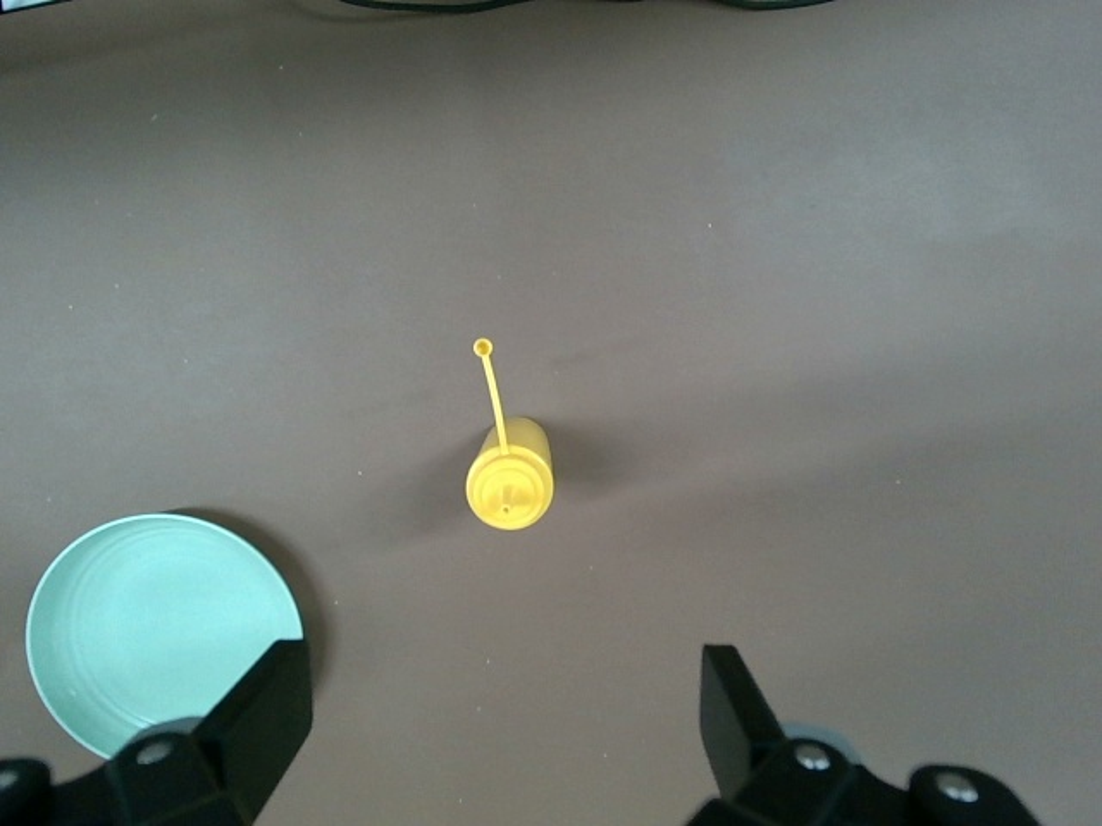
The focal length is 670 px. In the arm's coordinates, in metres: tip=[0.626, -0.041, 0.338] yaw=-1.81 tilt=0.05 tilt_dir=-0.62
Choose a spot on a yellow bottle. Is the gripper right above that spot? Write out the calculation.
Yellow bottle: pixel (510, 482)
Going straight down, the gripper lands at: (525, 503)
Offset right in the picture ~ -0.007 m
Offset up in the picture ~ 0.012 m
Picture right, in the arm's axes = (cos(yaw), sin(yaw)) = (cos(-1.81), sin(-1.81)) = (-0.237, -0.972)
Picture up, in the arm's axes = (-sin(yaw), cos(yaw)) = (0.972, -0.237)
Move = offset right * picture right + offset up * picture up = -0.007 * (-0.237, -0.972) + 0.012 * (0.972, -0.237) = (0.013, 0.004) m
New position = tip + move = (0.626, -0.041) + (0.013, 0.004) = (0.639, -0.037) m
Distance to move = sqrt(0.013**2 + 0.004**2) = 0.014 m
Lined up (within 0.02 m)? 0.014 < 0.02, so yes
